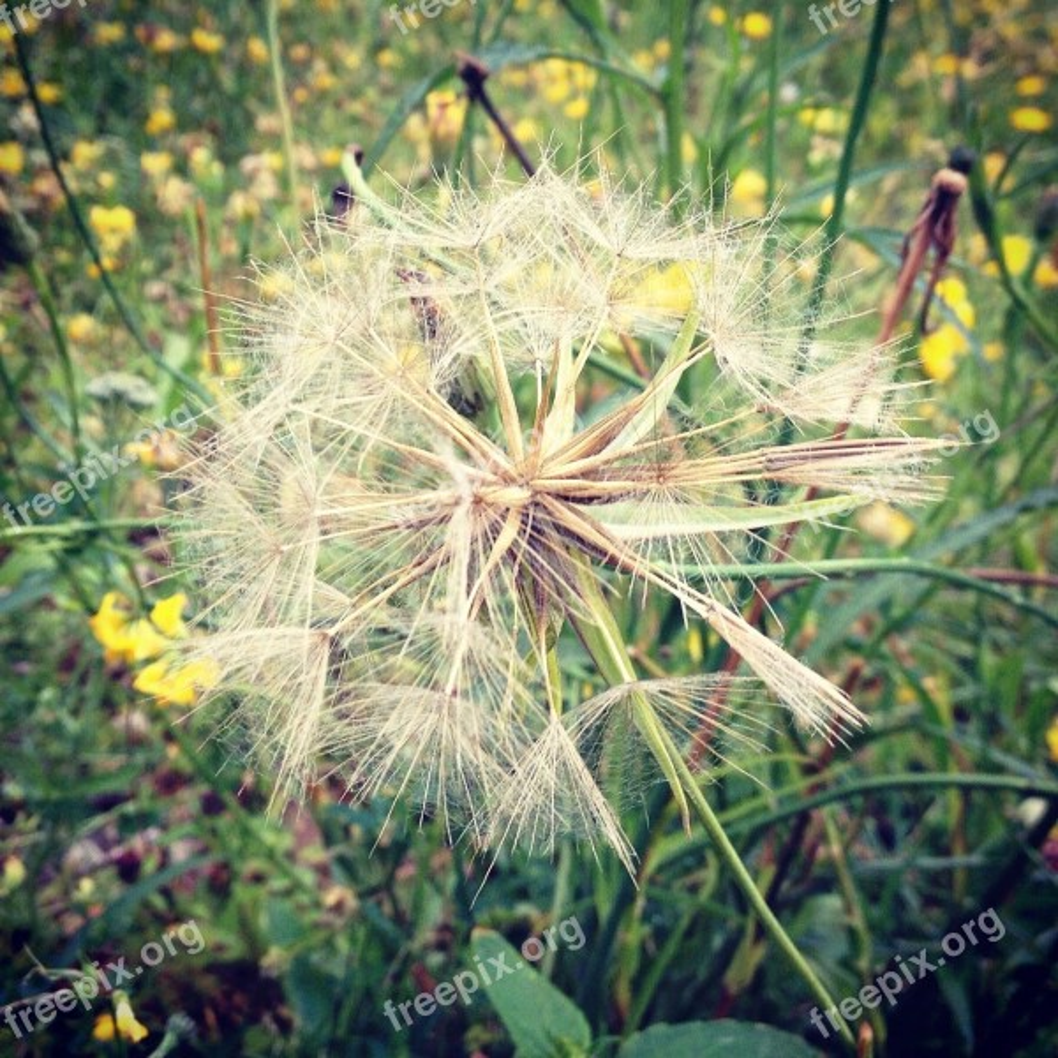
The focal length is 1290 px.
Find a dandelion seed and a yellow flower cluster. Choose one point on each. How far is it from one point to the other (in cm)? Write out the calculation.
Dandelion seed: at (510, 489), depth ≈ 15.4 cm
Yellow flower cluster: at (150, 648), depth ≈ 20.3 cm
Gap in the image plane ≈ 6.2 cm
Depth gap = 20.3 - 15.4 = 4.9 cm
Straight-line distance = √(gap in the image plane² + depth gap²) = √(6.2² + 4.9²) = 7.9 cm
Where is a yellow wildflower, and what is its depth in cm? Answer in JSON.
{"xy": [177, 681], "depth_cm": 19.4}
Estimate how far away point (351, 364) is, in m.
0.168
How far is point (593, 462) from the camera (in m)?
0.154
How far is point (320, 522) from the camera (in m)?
0.159
